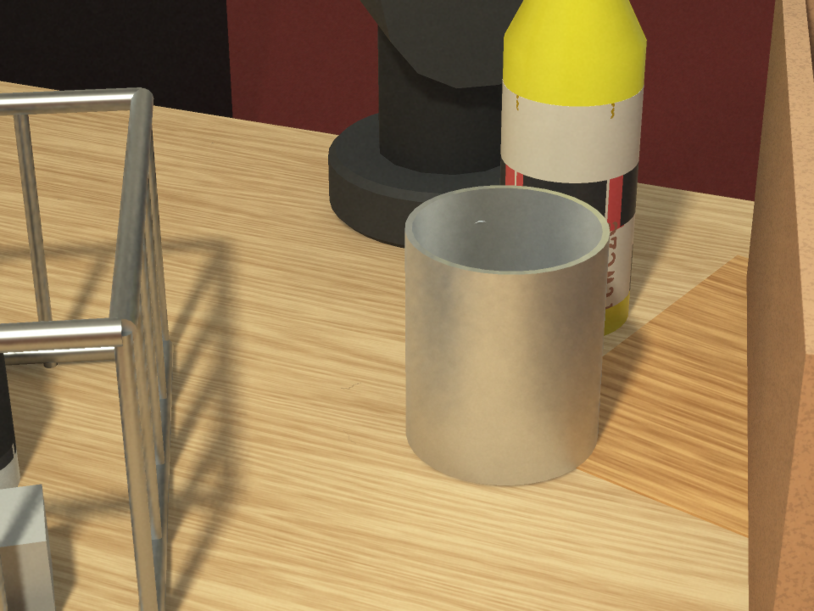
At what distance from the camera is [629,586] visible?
0.661 meters

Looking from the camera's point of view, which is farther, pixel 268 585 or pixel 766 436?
pixel 268 585

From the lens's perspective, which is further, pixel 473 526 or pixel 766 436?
pixel 473 526

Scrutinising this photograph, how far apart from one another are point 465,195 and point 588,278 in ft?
0.266

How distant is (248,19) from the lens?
3732 millimetres

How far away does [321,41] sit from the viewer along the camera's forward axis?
360.9 cm

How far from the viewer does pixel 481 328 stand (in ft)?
2.249

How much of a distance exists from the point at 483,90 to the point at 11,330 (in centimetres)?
40.2

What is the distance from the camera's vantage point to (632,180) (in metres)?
0.807

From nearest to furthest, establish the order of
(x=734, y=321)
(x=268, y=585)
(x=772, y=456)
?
1. (x=772, y=456)
2. (x=268, y=585)
3. (x=734, y=321)

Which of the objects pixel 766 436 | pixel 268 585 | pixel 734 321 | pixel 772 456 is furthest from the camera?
pixel 734 321

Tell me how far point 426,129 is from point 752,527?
1.086 feet

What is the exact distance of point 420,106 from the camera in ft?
2.970

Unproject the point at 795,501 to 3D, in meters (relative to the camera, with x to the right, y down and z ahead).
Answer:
(0.115, 0.058, 0.502)

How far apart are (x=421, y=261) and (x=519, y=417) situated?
0.253 feet

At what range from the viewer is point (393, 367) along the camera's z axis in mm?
809

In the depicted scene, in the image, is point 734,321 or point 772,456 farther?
point 734,321

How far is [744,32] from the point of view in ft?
11.969

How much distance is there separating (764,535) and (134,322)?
230 millimetres

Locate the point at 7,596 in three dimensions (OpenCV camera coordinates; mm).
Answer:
(-149, 109, 633)

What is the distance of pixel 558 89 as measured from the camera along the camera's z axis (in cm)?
77.0

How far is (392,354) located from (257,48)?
2.823 meters

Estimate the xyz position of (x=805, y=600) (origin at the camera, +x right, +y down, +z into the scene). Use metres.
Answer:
(0.122, 0.090, 0.518)
